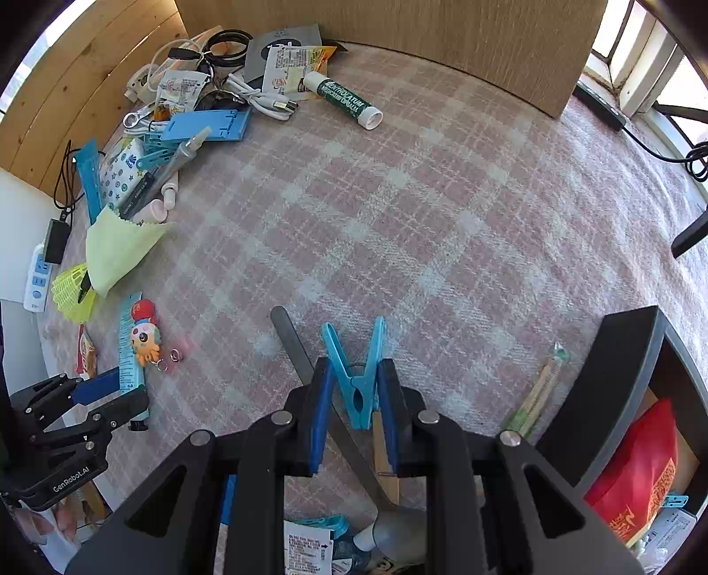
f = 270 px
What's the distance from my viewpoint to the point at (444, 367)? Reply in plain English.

125 millimetres, roughly.

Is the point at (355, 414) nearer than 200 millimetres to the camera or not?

yep

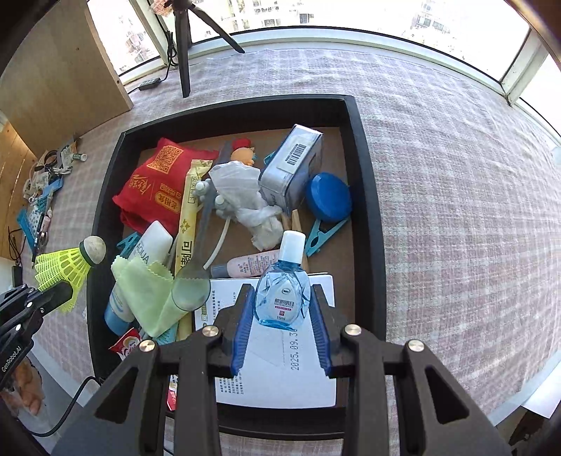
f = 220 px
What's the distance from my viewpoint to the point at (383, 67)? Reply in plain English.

270 millimetres, roughly.

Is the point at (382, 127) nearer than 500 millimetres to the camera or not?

yep

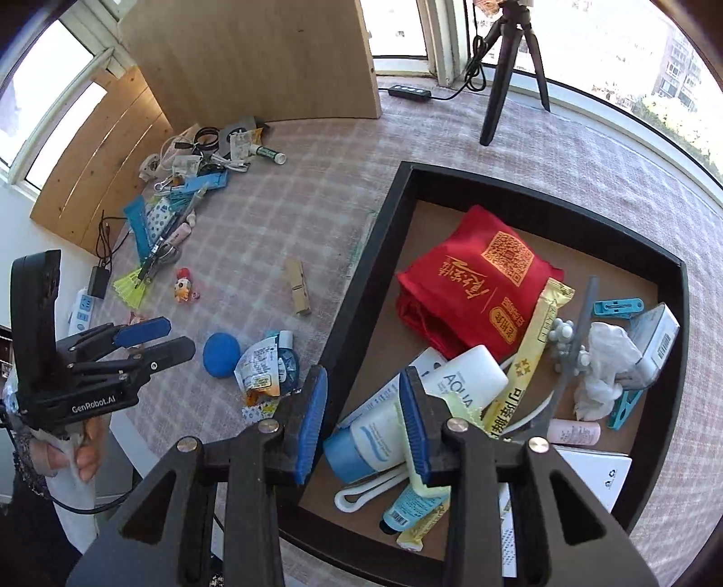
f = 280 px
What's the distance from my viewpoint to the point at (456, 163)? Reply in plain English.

270 millimetres, roughly.

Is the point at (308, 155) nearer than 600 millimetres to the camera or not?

yep

